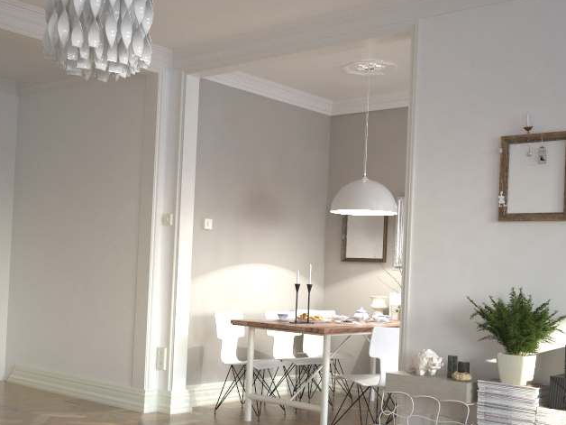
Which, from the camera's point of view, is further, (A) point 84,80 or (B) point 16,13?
(A) point 84,80

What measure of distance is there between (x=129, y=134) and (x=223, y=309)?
1.65 m

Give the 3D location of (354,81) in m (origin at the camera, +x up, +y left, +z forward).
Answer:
(1.12, -0.61, 7.03)

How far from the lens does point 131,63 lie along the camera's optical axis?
8.47 ft

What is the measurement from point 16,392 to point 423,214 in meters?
3.88

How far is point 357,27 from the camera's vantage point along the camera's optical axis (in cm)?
520

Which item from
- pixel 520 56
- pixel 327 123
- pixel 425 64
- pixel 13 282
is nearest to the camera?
pixel 520 56

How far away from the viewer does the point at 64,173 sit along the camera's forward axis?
6.89 metres

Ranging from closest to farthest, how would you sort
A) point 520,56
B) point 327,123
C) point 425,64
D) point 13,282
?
1. point 520,56
2. point 425,64
3. point 13,282
4. point 327,123

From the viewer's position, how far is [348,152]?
779cm

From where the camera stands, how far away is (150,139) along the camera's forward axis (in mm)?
6191

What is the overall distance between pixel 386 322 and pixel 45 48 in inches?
177

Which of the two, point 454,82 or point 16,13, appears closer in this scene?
point 454,82

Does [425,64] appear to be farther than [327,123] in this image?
No

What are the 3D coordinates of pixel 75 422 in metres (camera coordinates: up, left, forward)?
(-1.47, 1.45, 5.43)

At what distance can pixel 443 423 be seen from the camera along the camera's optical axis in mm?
4567

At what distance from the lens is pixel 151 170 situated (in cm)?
615

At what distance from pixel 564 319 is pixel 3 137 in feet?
17.2

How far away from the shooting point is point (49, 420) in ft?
17.9

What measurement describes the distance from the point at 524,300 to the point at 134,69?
7.90 feet

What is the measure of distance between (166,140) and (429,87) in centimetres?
225

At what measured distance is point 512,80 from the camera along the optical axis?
4.55 metres

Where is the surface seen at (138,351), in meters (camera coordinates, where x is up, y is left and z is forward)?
(-1.07, 1.12, 6.08)
